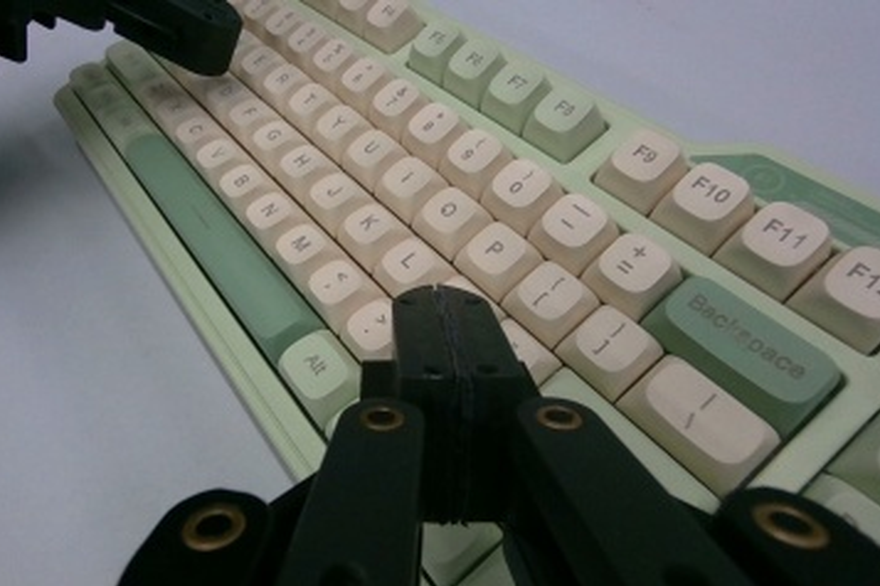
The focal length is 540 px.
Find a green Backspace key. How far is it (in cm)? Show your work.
Pixel: (745, 353)
Edge pixels: (719, 382), (769, 317)
Size in pixels = sqrt((769 - 719)^2 + (382 - 317)^2) = 82 px
Real size ≈ 1.8 cm
Depth = focal length * real size / size in pixels = 540 * 1.8 / 82 = 11.9 cm
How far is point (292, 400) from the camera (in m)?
0.136
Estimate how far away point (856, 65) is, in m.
0.192
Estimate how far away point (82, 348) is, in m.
0.190
